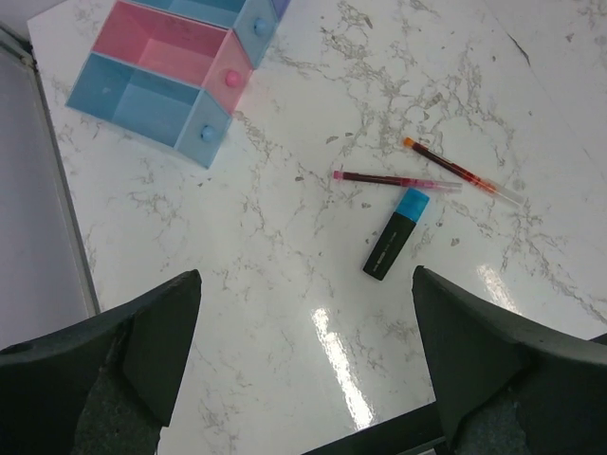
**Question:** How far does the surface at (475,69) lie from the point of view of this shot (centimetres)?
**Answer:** About 43.4 cm from the camera.

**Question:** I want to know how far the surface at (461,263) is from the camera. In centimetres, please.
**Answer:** It's 39.7 cm away.

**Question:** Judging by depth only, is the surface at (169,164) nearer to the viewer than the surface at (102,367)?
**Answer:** No

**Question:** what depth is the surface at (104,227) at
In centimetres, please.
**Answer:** 47.6 cm or so.

